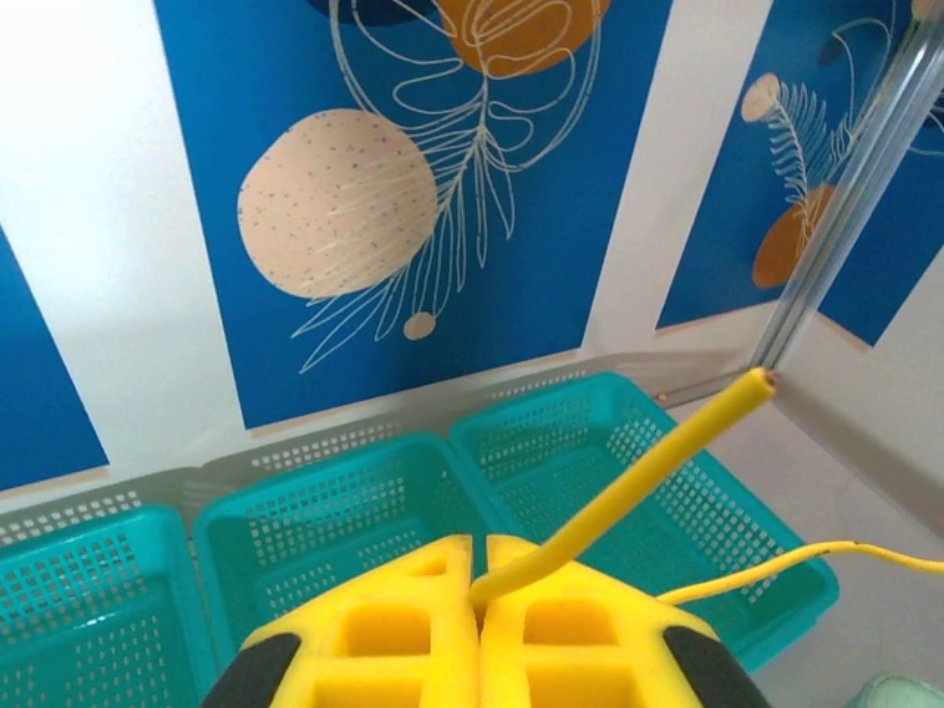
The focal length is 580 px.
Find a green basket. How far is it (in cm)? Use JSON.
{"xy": [306, 530], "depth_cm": 61.0}
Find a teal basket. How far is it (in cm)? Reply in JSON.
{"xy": [552, 446], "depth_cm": 75.3}
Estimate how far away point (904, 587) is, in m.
0.667
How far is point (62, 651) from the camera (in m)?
0.526
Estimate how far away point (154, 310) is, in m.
0.474
